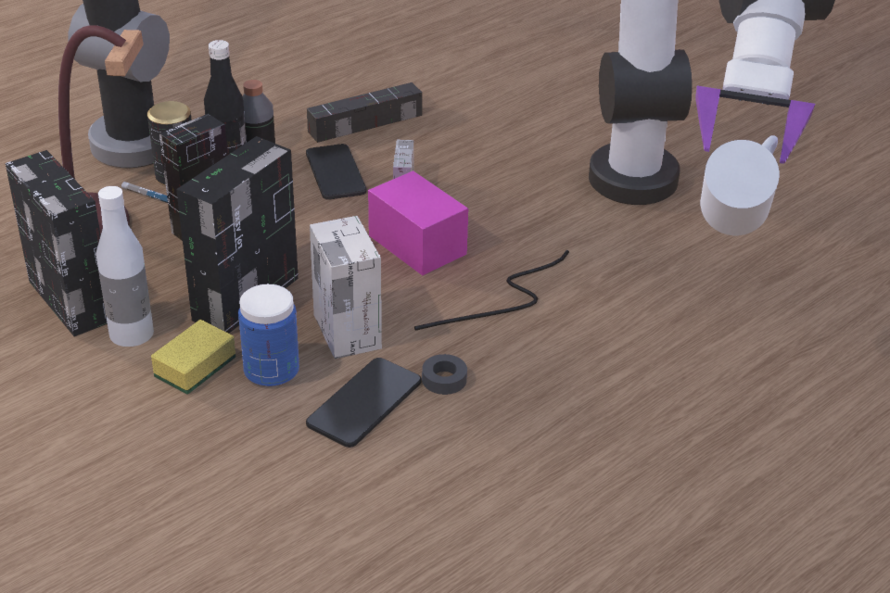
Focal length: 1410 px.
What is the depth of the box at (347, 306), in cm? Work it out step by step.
Actual span: about 18.5 cm
Edges: (343, 218), (350, 355)
Apparent span = sqrt((350 - 343)^2 + (355 - 218)^2) = 137 px
Depth = focal length * actual span / apparent span = 1410 * 18.5 / 137 = 190.4 cm
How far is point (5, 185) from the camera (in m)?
2.212
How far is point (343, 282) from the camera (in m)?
1.822
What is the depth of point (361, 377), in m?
1.855
